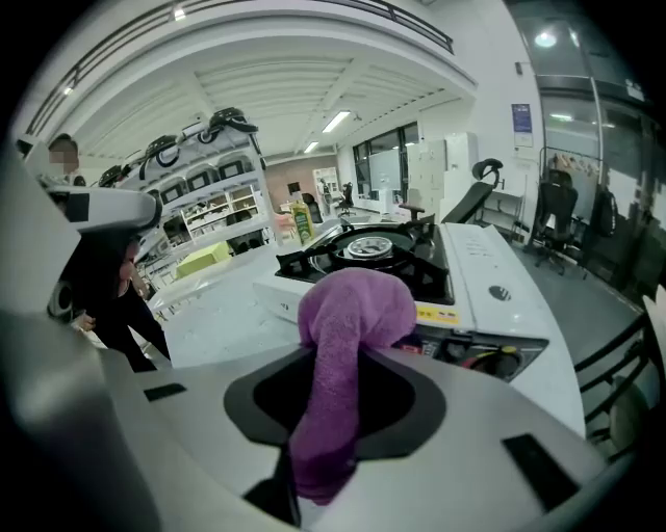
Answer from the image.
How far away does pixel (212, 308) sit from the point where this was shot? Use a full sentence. The distance between the camera and pixel (212, 308) comes out to 29.7cm.
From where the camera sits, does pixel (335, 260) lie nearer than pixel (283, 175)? Yes
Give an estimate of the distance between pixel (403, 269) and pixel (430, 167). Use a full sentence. The distance of pixel (403, 269) from pixel (430, 167) is about 333.7cm.
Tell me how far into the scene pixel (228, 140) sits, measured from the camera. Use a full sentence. Looking through the camera, pixel (228, 140) is about 106.3cm away.
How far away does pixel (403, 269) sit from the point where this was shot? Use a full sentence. From the look of it, pixel (403, 269) is 17.8cm from the camera.
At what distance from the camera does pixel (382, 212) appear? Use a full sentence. The depth of pixel (382, 212) is 436.9cm.
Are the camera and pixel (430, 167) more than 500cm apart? No
